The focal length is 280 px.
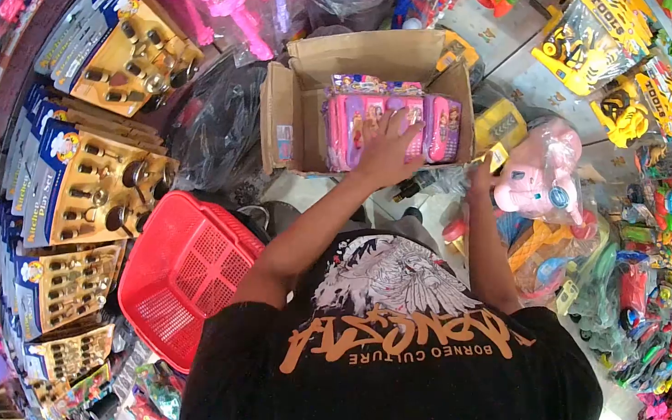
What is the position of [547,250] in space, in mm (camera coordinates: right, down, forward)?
(896, 185, 944)

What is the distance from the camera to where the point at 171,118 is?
36.24 inches

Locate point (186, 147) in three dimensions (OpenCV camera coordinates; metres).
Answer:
(-0.530, -0.212, 0.870)

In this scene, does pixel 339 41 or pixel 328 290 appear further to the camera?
pixel 339 41

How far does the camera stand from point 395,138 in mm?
491

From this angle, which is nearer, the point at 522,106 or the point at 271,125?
the point at 271,125

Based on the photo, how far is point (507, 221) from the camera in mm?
1097

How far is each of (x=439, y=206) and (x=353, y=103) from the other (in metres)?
1.045

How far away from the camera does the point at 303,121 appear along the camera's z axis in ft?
2.678

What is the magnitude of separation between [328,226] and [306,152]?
17.17 inches

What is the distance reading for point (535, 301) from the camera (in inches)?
38.87

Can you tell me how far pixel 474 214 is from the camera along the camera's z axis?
521mm

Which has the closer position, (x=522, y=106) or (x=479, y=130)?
(x=479, y=130)

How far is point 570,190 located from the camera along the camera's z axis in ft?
2.250

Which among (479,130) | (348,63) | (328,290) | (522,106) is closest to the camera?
(328,290)

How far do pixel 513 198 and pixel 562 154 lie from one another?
0.292 meters

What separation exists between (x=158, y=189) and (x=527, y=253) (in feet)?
4.528

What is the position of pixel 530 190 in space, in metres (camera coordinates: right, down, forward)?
(0.712, -0.067, 0.855)

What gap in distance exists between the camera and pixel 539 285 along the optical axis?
949 millimetres

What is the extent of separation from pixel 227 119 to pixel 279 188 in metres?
0.517

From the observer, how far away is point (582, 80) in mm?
444

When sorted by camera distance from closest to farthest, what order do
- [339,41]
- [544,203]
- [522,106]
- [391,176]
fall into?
[391,176] < [339,41] < [544,203] < [522,106]

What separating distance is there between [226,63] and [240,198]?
25.86 inches
